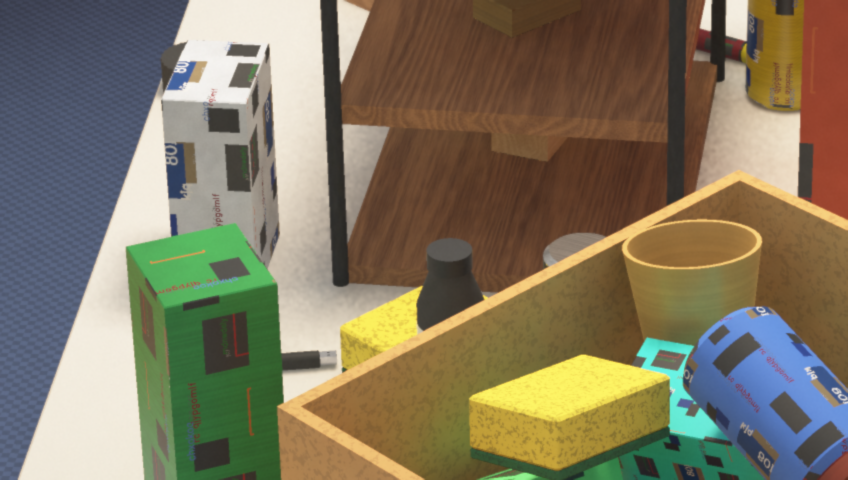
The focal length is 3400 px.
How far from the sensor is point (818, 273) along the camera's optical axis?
2199mm

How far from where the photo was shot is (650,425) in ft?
6.64

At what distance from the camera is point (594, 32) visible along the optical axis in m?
2.46

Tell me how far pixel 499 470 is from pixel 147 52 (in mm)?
2202

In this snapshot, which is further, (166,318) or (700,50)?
(700,50)

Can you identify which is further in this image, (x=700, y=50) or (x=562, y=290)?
(x=700, y=50)

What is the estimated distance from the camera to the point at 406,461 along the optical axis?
6.856ft

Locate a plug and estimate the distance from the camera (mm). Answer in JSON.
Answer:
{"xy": [308, 359], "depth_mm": 2347}

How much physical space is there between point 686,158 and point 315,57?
13.99 inches

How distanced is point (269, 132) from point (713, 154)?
0.37 meters

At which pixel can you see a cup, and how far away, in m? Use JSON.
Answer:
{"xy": [691, 276], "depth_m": 2.095}

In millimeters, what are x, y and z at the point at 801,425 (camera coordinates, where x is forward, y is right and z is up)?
(1946, 216, -106)

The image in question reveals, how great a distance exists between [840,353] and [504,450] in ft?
1.04

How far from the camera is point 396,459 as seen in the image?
208.2 centimetres

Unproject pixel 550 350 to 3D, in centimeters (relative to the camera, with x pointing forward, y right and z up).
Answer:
(214.9, 8.0, -7.0)

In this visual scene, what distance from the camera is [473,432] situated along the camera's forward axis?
6.574ft

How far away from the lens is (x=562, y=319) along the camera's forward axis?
7.041 ft

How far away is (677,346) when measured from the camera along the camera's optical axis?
2.10m

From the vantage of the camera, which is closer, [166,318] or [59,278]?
[166,318]
